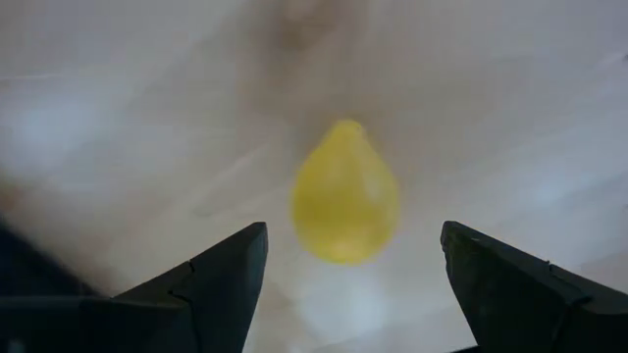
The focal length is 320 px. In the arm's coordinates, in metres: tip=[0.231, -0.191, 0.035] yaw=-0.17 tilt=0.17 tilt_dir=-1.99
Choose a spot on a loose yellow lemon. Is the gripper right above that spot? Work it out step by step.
Loose yellow lemon: pixel (343, 192)
Spot straight below the gripper: (343, 180)
Gap right in the picture ≈ 0.001 m
Gap up in the picture ≈ -0.005 m
Picture right, in the arm's axes = (cos(yaw), sin(yaw)) = (cos(-0.17), sin(-0.17)) = (0.986, -0.169)
Picture up, in the arm's axes = (-sin(yaw), cos(yaw)) = (0.169, 0.986)
Move = gap right * picture right + gap up * picture up = 0.001 * (0.986, -0.169) + (-0.005) * (0.169, 0.986) = (0.000, -0.005) m
Target = tip + move = (0.231, -0.191) + (0.000, -0.005) = (0.231, -0.196) m
Distance to move = sqrt(0.000^2 + (-0.005)^2) = 0.005 m
Lined up (within 0.02 m)? 0.005 < 0.02, so yes
